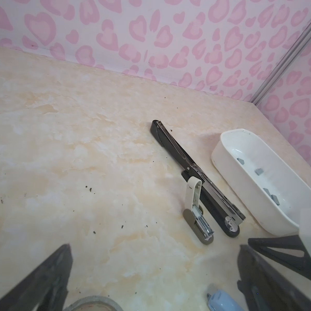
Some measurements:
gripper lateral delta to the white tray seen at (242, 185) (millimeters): right 198
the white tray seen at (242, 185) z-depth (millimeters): 378
